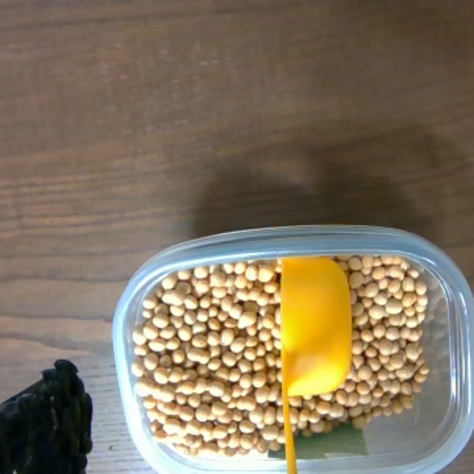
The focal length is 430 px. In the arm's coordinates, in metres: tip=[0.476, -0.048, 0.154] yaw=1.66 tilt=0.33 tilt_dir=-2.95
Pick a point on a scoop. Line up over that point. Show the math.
Scoop: at (316, 329)
Spot straight below the gripper: (293, 289)
Offset right in the picture ≈ 0.011 m
Offset up in the picture ≈ -0.018 m
Picture right, in the arm's axes = (cos(yaw), sin(yaw)) = (cos(1.66), sin(1.66)) = (-0.089, 0.996)
Picture up, in the arm's axes = (-sin(yaw), cos(yaw)) = (-0.996, -0.089)
Move = offset right * picture right + offset up * picture up = 0.011 * (-0.089, 0.996) + (-0.018) * (-0.996, -0.089) = (0.017, 0.013) m
Target = tip + move = (0.476, -0.048) + (0.017, 0.013) = (0.493, -0.035) m
Distance to move = sqrt(0.017^2 + 0.013^2) = 0.021 m
Lined up before moving (within 0.02 m)? 0.021 >= 0.02, so no
